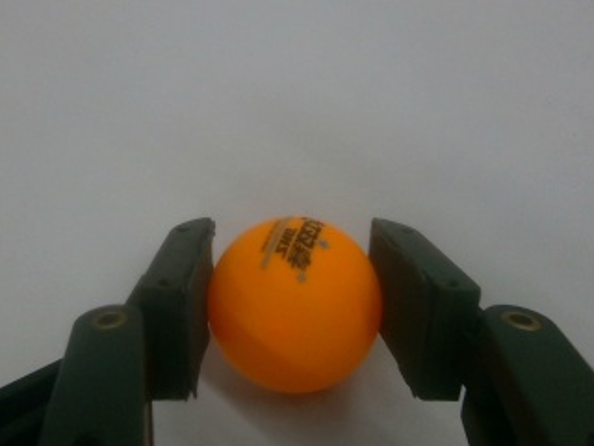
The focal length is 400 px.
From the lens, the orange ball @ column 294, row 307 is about 0.07 m away.
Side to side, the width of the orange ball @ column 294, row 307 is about 0.03 m.
